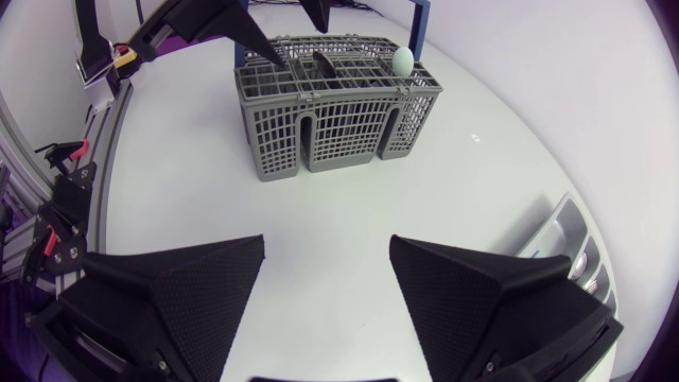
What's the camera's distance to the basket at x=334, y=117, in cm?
I'd estimate 23.3 cm.

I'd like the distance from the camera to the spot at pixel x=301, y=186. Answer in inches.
Somewhere near 11.3 in.

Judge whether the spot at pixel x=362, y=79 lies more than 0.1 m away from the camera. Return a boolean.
True

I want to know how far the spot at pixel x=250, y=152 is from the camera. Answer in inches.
12.3 in.

